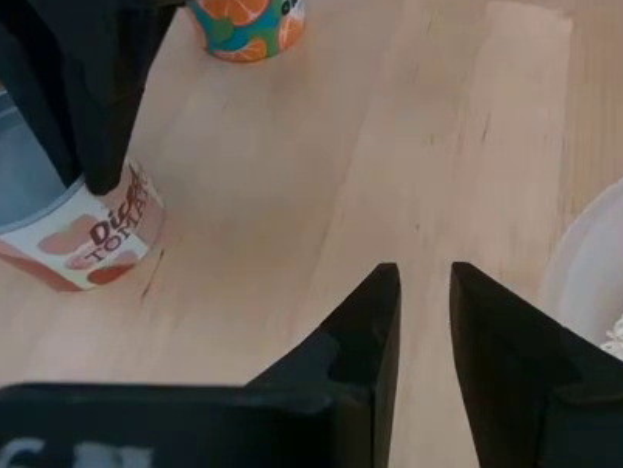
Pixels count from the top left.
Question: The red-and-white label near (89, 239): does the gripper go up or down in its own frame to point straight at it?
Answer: down

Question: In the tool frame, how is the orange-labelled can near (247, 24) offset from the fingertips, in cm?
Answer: left by 7.4 centimetres, up by 5.0 centimetres and forward by 16.6 centimetres

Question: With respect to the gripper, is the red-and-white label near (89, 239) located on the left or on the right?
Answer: left

